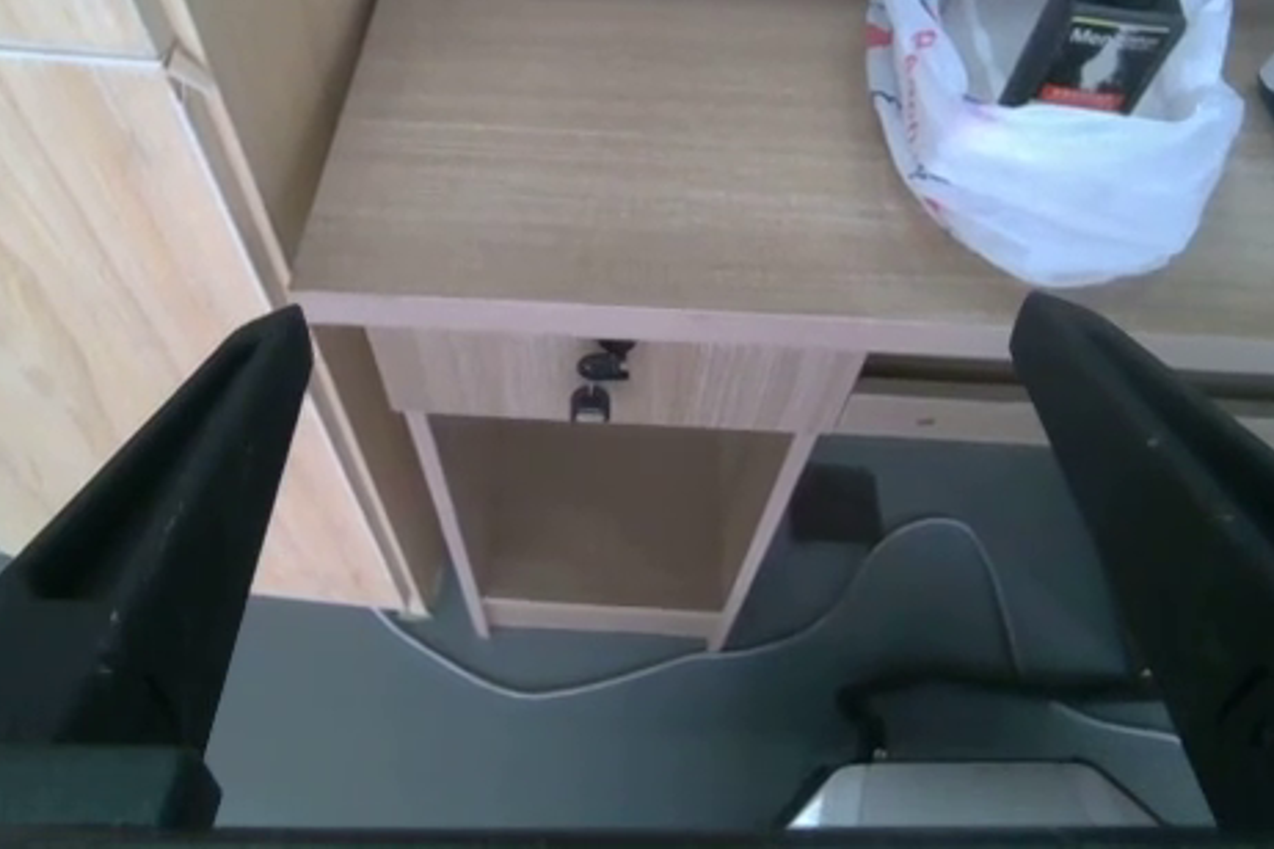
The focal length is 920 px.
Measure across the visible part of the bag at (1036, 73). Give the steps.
Real size ≈ 20.6 cm
Edges: (871, 87), (1223, 59)
Size in the image = √((1223 - 871)² + (87 - 59)²) = 353 px
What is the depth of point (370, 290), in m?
0.471
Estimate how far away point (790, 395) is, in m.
0.554
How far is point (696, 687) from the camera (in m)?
1.046
